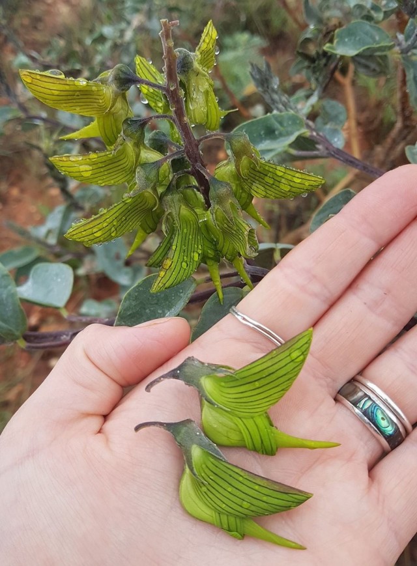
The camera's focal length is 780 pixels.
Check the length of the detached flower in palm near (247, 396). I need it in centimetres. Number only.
5.4

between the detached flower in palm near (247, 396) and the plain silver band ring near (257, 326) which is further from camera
plain silver band ring

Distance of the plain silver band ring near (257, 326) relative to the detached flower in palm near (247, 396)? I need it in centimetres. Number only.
4.8

